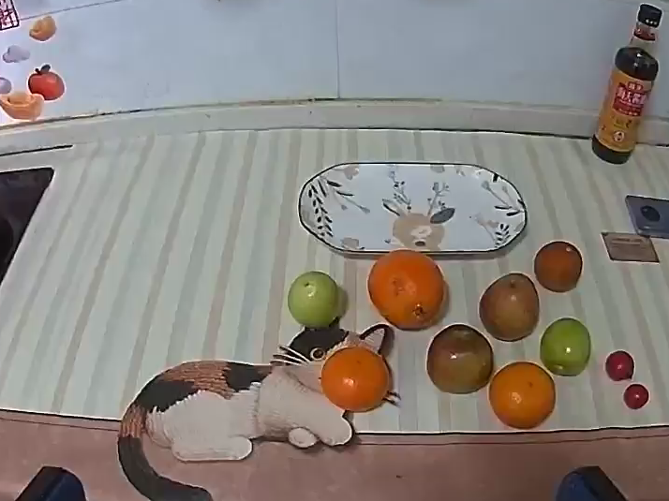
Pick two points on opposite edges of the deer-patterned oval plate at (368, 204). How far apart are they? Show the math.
Physical size ≈ 27.9 cm
Edge pixels: (298, 206), (525, 211)
Apparent size = √((525 − 298)² + (211 − 206)²) = 227 px
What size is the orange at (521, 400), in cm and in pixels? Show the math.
Physical size ≈ 6.2 cm
Edge pixels: (521, 361), (521, 428)
Apparent size = 428 − 361 = 67 px
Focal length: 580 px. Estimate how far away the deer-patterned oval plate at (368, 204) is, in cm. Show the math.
Depth = focal length × physical size ÷ apparent size = 580 × 27.9 ÷ 227 = 71.3 cm
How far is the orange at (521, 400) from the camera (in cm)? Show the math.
Depth = focal length × physical size ÷ apparent size = 580 × 6.2 ÷ 67 = 53.7 cm
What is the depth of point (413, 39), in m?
0.708
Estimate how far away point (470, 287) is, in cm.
63.0
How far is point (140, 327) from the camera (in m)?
0.616
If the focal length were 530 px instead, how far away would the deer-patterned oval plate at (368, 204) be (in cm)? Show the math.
Depth = focal length × physical size ÷ apparent size = 530 × 27.9 ÷ 227 = 65.1 cm
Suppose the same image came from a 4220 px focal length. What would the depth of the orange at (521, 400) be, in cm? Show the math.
Depth = focal length × physical size ÷ apparent size = 4220 × 6.2 ÷ 67 = 390.5 cm
